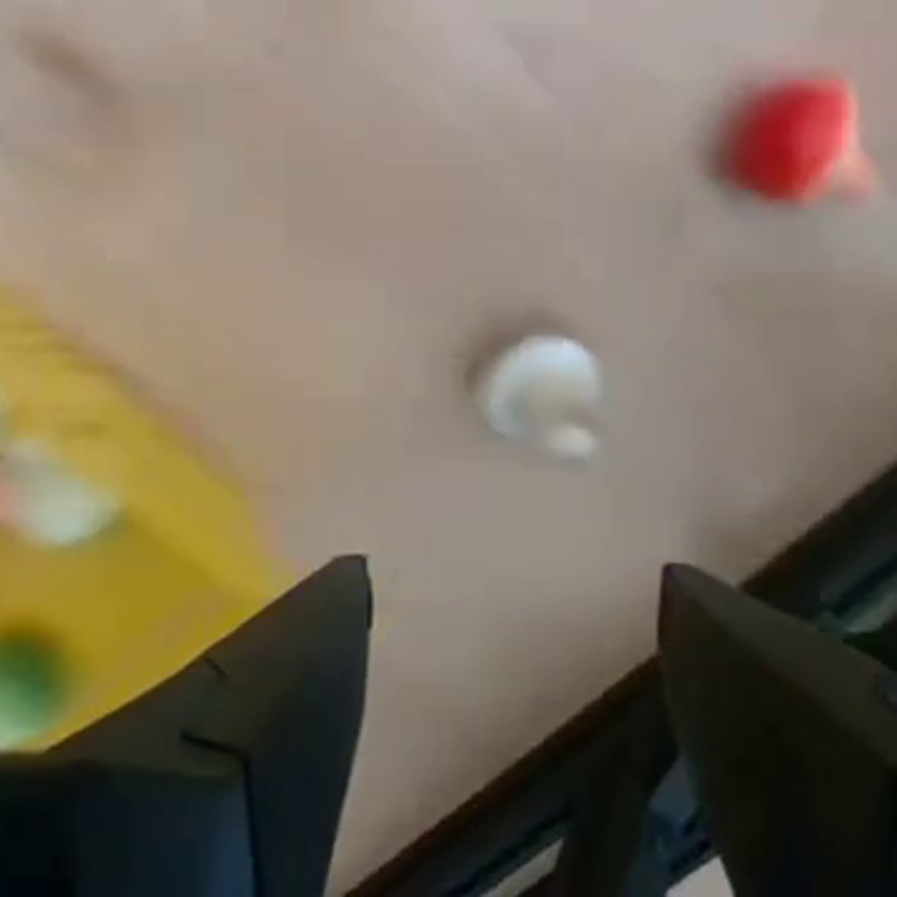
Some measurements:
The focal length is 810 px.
### If the red-capped mushroom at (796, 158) were pushed sideways toward the image's nearest edge, would it go left or right?
Right.

### If only the right half of the picture were kept, would the red-capped mushroom be cropped out?
No.

